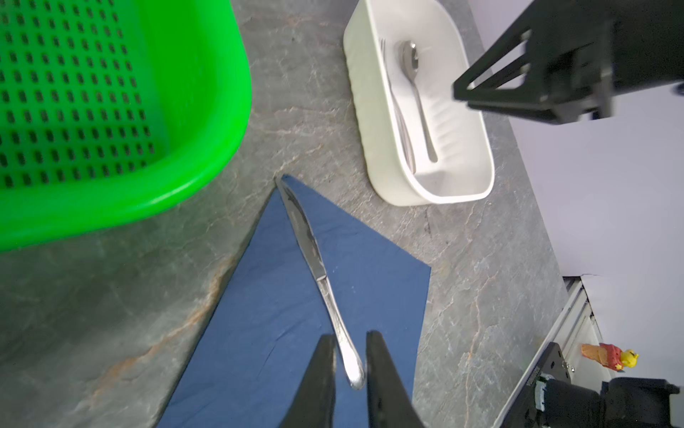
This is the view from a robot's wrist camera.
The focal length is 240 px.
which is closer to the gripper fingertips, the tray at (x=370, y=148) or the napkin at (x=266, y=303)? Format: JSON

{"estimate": "napkin"}

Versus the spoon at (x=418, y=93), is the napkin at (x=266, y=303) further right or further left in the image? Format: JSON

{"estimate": "left"}

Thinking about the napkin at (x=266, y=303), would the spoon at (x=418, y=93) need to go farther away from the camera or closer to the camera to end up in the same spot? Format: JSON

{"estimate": "closer"}

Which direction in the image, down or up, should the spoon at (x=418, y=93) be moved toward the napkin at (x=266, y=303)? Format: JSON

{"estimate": "down"}

